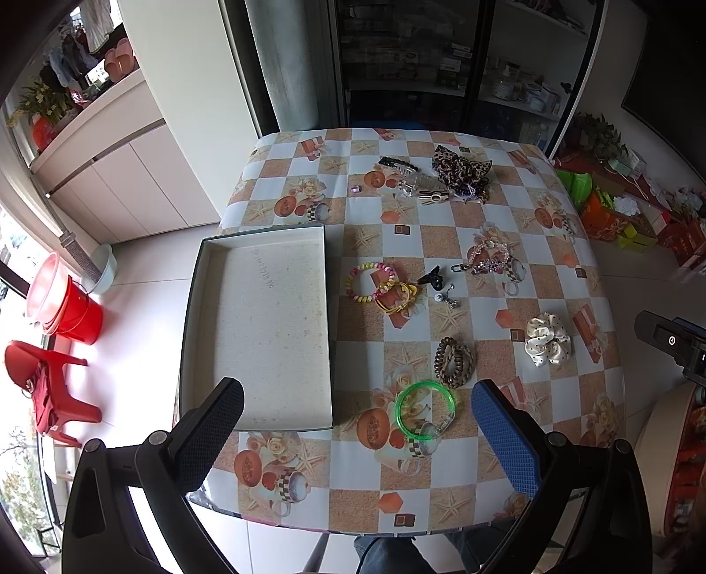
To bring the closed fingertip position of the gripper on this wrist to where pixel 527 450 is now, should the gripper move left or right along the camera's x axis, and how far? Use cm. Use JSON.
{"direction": "right", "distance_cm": 5.2}

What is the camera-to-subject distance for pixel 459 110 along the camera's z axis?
2.639ft

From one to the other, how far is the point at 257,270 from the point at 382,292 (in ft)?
0.649

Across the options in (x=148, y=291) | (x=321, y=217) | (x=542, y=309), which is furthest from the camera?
(x=148, y=291)

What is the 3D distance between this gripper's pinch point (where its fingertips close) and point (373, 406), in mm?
222

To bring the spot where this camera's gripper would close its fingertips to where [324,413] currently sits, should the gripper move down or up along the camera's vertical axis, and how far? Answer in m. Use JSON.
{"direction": "down", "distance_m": 0.108}

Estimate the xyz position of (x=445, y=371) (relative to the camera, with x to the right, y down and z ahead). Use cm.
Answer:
(11.4, 8.9, 32.8)

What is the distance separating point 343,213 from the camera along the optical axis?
18.00 inches

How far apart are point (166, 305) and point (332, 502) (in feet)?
3.834

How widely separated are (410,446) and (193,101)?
0.857 m

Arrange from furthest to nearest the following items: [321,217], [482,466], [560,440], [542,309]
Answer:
[321,217]
[542,309]
[482,466]
[560,440]

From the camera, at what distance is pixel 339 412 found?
1.075 ft

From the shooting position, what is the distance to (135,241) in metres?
1.193

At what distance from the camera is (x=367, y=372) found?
1.138ft

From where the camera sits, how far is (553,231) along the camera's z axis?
422mm

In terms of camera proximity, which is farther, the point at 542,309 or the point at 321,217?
the point at 321,217

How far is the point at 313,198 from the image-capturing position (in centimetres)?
47.5

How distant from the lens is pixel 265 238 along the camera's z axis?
0.417 m

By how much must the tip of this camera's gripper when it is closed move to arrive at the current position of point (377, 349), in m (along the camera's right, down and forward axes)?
(0.029, 0.029, 0.228)

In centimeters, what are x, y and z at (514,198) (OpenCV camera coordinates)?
(32.5, -21.1, 46.3)

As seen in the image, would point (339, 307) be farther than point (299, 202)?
No

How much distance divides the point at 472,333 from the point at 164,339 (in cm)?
119.0

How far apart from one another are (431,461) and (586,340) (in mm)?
325

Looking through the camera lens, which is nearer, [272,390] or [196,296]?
[272,390]

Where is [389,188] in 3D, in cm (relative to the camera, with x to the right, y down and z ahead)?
(6.2, -21.2, 47.7)

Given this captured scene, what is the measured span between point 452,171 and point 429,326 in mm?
301

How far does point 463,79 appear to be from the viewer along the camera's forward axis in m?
0.705
